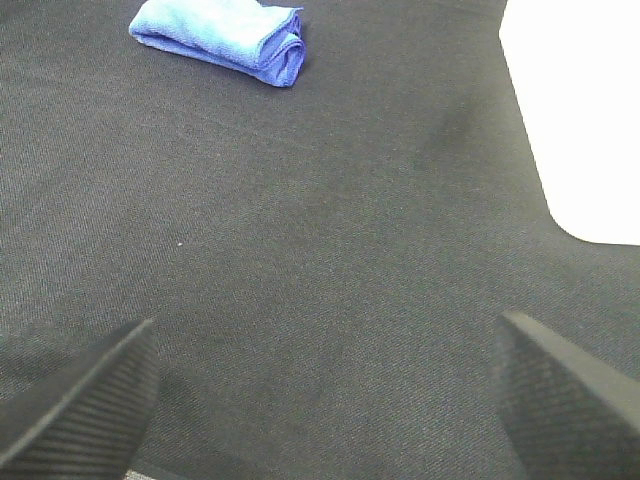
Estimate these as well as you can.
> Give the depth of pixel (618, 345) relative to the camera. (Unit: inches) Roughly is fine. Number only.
14
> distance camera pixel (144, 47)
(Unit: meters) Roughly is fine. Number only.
0.53
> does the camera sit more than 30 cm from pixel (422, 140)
yep
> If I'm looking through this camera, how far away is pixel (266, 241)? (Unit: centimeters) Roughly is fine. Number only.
40
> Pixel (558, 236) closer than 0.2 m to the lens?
nope
